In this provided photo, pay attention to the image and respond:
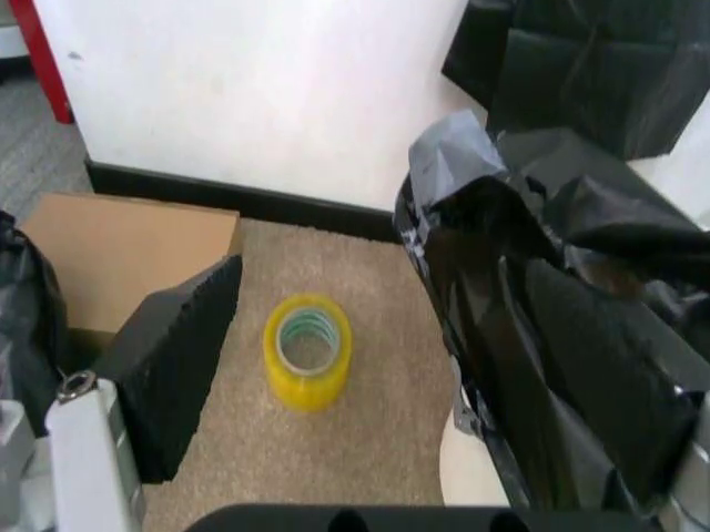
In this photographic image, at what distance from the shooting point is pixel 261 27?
1.598 feet

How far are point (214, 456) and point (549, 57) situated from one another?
539 mm

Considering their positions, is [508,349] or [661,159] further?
[661,159]

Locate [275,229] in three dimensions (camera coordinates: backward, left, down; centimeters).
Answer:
(-66.0, 14.2, -5.2)

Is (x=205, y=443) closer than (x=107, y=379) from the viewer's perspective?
No

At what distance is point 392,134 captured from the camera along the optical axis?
56.4cm

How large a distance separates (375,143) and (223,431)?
384 millimetres

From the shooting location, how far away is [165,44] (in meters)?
0.51

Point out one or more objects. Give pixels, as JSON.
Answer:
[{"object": "bag", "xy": [555, 333]}]

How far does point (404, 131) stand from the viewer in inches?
22.03

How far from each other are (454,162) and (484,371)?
12.3cm

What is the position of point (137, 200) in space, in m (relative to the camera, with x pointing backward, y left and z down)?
(-0.583, 0.353, -0.083)

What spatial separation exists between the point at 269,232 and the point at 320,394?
0.27m

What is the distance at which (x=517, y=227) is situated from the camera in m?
0.26

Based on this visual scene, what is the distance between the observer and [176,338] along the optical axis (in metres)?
0.09

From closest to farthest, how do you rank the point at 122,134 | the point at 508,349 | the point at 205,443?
the point at 508,349
the point at 205,443
the point at 122,134

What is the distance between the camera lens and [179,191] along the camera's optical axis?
0.64 meters

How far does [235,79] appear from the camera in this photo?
1.739ft
